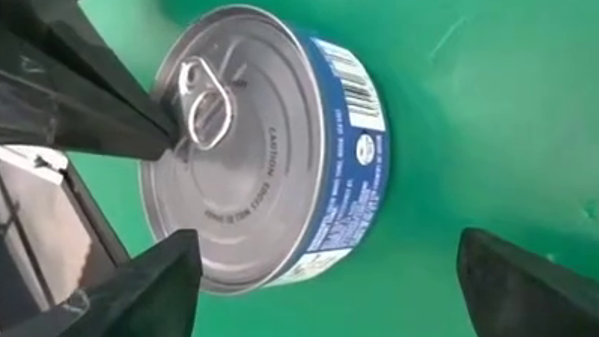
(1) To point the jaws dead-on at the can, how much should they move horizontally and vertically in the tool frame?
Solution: left: 1.7 centimetres, then up: 0.5 centimetres
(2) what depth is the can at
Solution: around 13.6 centimetres
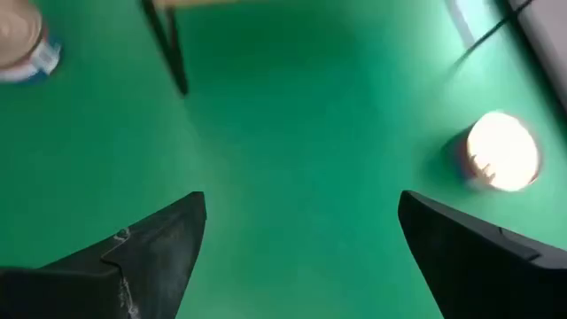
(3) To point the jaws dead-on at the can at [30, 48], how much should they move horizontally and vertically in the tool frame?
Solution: left: 26.2 centimetres, then up: 5.8 centimetres
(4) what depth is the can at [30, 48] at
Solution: around 28.4 centimetres
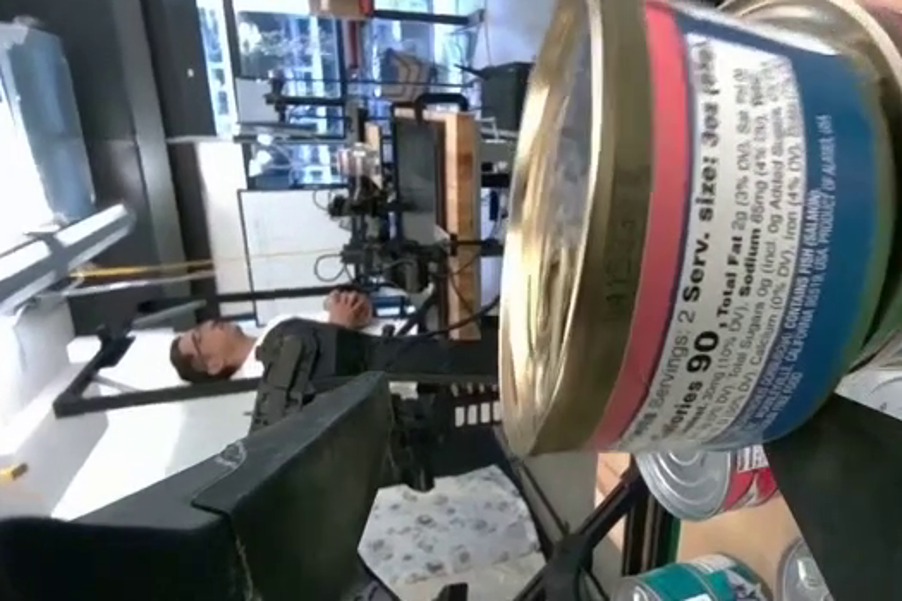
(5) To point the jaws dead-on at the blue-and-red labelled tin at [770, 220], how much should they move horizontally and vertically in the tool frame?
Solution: right: 2.0 centimetres, then up: 4.1 centimetres
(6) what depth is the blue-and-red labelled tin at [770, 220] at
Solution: around 7.1 centimetres
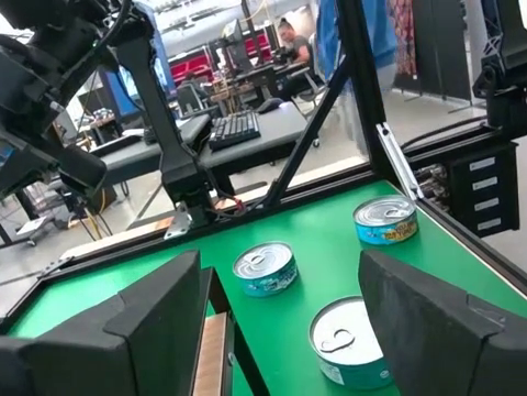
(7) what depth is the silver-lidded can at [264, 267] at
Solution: around 46.7 centimetres
